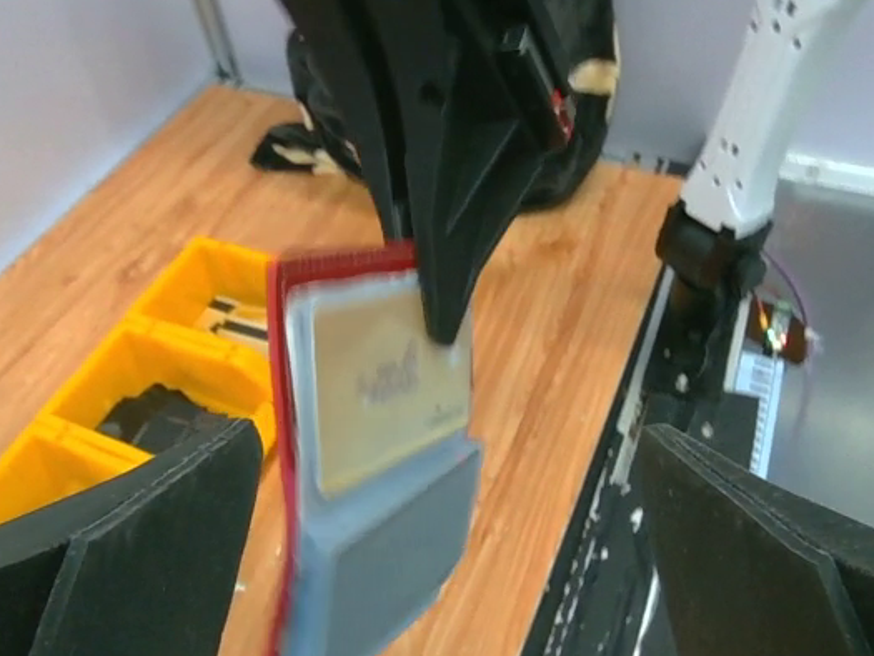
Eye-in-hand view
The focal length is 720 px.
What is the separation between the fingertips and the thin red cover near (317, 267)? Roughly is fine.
I estimate 0.07 m.
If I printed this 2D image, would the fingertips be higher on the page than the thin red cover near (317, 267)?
No.
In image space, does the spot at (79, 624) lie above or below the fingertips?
The spot at (79, 624) appears below the fingertips in the shot.
